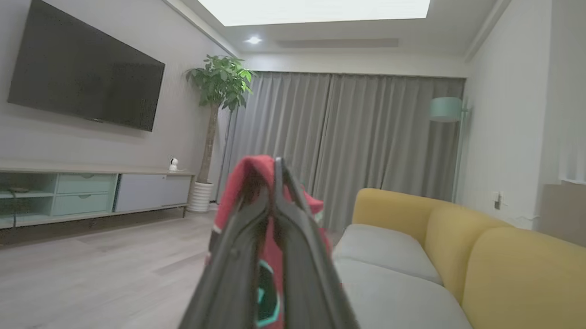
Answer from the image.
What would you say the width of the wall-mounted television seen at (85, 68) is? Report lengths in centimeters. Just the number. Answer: 73
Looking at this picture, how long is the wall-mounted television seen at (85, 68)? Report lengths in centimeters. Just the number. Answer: 120
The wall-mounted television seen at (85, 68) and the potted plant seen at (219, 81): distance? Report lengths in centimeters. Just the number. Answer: 149
